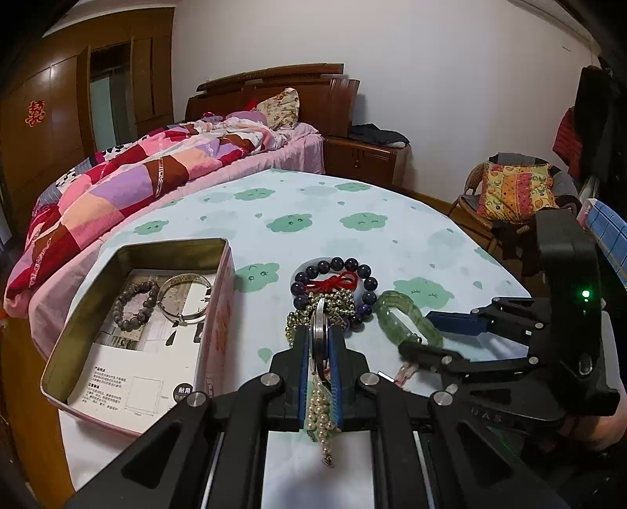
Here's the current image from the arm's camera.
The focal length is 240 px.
distance camera to point x=397, y=217:
35 centimeters.
point x=478, y=341 camera distance:
18 centimeters.
point x=380, y=103 range from camera:
147 centimeters.
line length point x=232, y=234 to point x=380, y=103:
178 centimeters.
